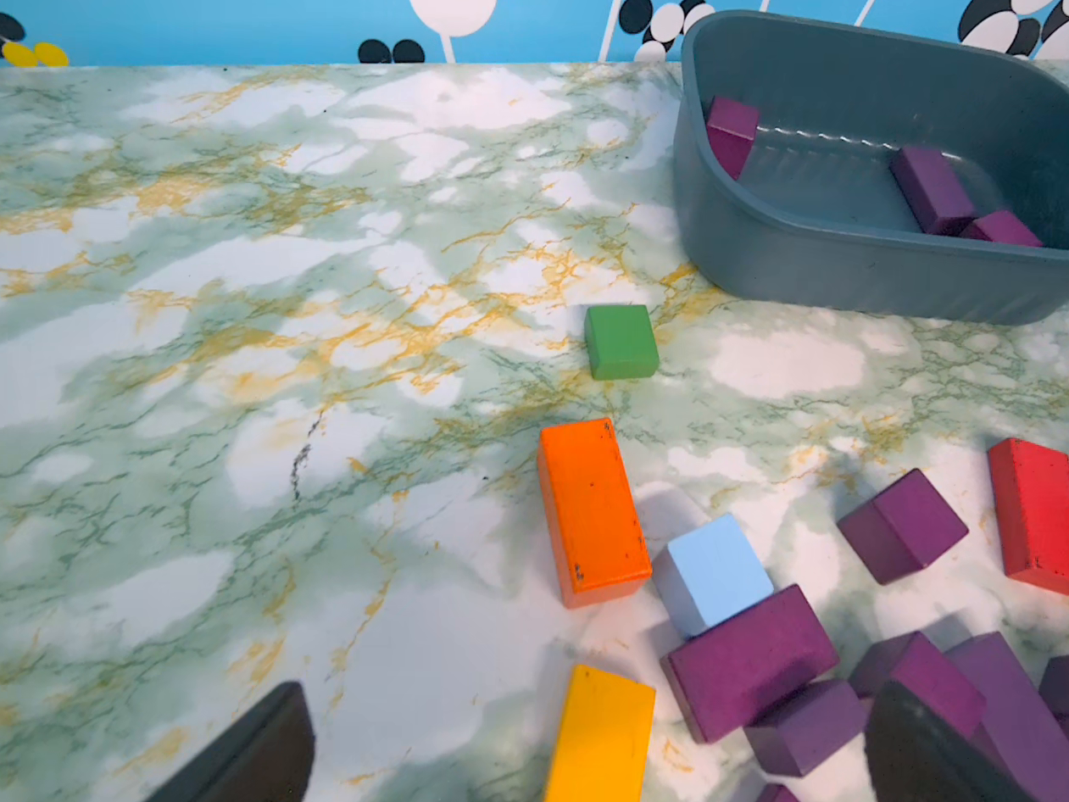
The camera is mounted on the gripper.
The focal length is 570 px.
How far is the yellow bar at column 598, row 765 away from the green block at column 620, row 344? Round it.
around 6 in
For this photo, is the red bar at column 1033, row 481 or the yellow bar at column 598, row 765 closer to the camera?
the yellow bar
Quick one: is the green block at column 620, row 344 under 0.56 in wide?
no
